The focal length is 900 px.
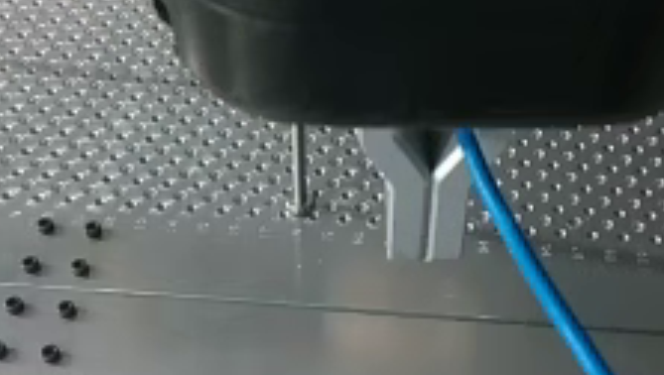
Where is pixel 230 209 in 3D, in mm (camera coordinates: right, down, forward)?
(-66, 15, 590)

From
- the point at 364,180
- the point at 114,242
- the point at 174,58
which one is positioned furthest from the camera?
the point at 174,58

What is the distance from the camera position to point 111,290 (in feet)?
1.796

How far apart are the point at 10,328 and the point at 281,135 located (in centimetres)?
21.9

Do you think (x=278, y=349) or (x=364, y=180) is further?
(x=364, y=180)

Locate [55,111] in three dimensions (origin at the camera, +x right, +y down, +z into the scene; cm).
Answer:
(-19.7, -5.4, 65.0)

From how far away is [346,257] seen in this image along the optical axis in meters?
0.566

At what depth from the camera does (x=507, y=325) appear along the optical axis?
534 millimetres

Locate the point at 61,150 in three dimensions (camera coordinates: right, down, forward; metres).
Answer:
(-0.185, -0.026, 0.625)

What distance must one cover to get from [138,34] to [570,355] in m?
0.407

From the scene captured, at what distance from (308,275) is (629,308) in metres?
0.195

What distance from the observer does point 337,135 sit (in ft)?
2.091

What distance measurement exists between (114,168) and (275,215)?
11.7cm

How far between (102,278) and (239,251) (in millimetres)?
84

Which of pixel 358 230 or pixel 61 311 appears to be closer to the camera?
pixel 61 311

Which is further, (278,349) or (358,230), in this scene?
(358,230)

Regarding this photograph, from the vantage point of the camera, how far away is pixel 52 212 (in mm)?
587

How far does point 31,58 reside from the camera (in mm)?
687

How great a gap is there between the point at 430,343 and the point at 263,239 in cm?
12.6

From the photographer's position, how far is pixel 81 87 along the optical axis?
66.6cm

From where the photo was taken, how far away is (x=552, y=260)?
567 millimetres

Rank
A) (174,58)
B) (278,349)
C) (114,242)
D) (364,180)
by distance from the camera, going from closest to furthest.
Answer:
1. (278,349)
2. (114,242)
3. (364,180)
4. (174,58)

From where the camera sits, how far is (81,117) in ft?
2.119
